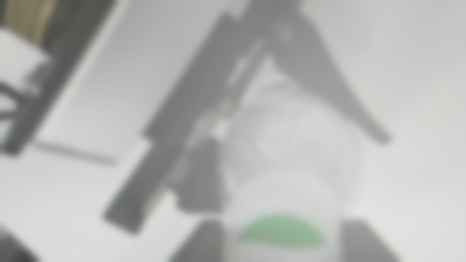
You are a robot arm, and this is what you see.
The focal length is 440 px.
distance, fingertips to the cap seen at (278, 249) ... 0.013 meters.
